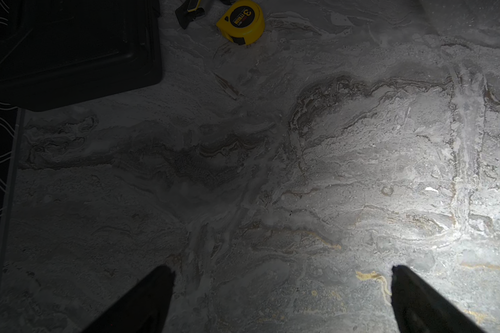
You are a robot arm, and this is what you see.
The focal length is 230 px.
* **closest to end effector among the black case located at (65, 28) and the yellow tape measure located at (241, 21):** yellow tape measure
